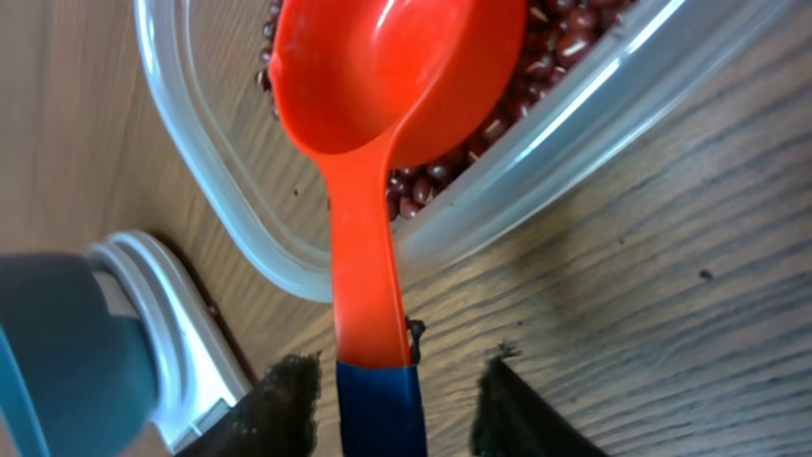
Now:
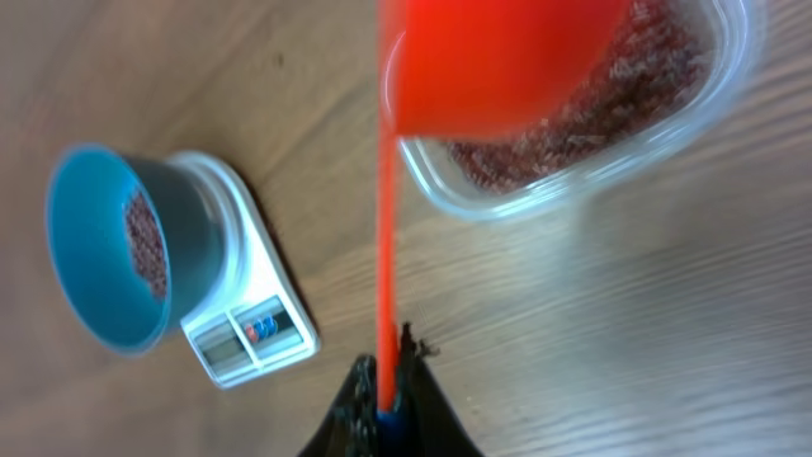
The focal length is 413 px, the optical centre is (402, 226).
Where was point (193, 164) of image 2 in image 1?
[107, 246]
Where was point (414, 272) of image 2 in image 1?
hidden
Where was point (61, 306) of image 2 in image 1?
hidden
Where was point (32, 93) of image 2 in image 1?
[28, 197]
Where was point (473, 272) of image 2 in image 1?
[443, 343]
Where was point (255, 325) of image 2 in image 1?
hidden
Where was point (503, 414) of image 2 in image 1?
out of view
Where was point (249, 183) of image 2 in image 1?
[180, 254]
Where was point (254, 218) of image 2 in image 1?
[182, 299]
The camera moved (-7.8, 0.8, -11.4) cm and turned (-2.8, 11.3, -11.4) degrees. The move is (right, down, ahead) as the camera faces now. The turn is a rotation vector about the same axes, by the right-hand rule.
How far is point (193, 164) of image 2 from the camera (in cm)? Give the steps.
In image 1: (107, 246)
Lens distortion: small
Without the rotation = (107, 246) rotated by (2.8, -11.3, 11.4) degrees = (-34, 149)
Shift in x = -34 − 193 = -227 px
Pixels from centre = -34 − 402 = -436 px
Depth = (focal length × move right − pixels from centre × move ahead) ÷ shift = (413 × (-7.8) − (-436) × (-11.4)) ÷ (-227) = (-3221.4 − 4970.4) ÷ (-227) = -8191.8 ÷ (-227) = 36.1 cm
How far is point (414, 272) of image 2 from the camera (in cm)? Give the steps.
In image 1: hidden, so can't triangulate
Estimated depth ≈ 31.6 cm
